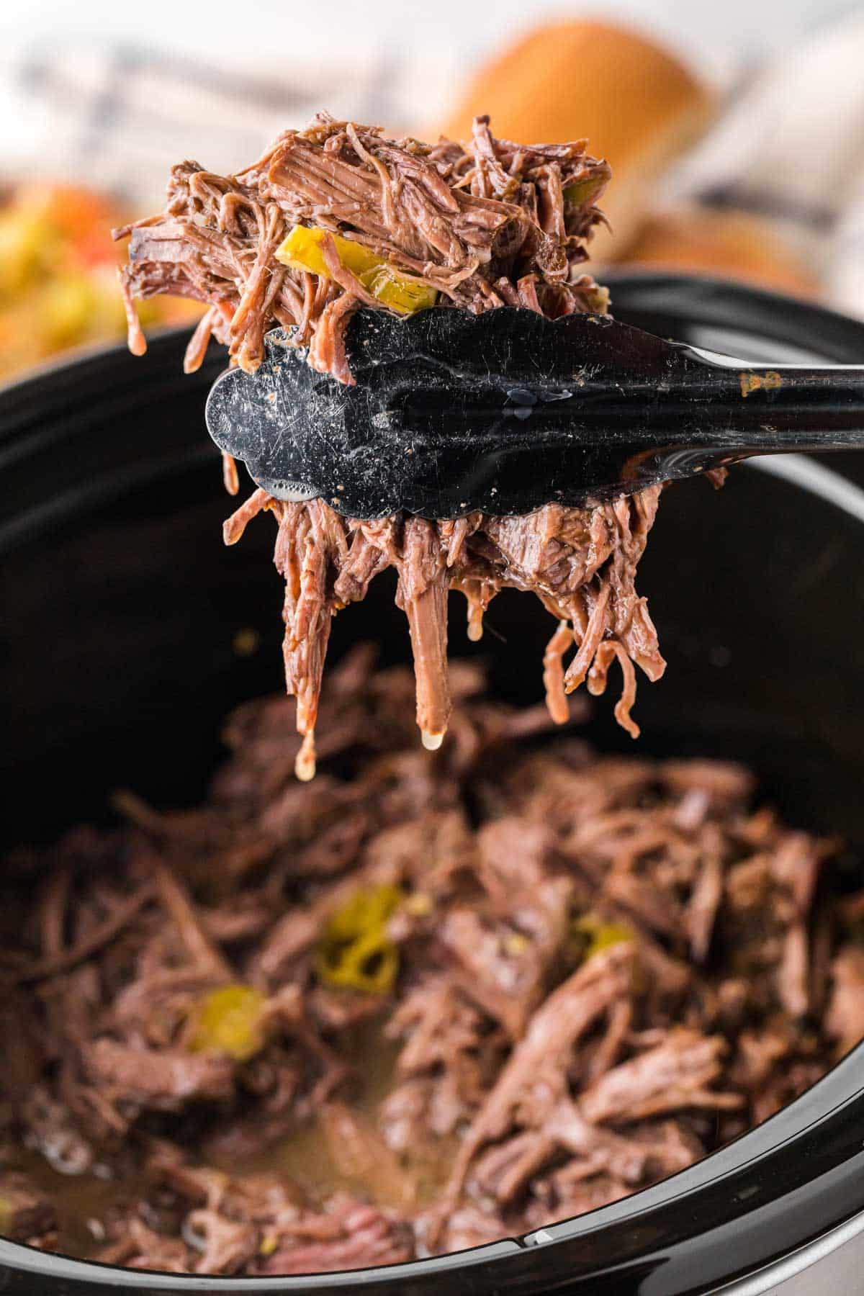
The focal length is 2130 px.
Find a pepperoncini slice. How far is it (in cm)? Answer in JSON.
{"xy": [358, 266], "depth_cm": 44.1}
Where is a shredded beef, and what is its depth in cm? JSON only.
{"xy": [473, 268], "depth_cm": 43.8}
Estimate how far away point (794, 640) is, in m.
0.594
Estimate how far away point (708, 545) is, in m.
0.601
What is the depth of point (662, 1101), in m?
0.527
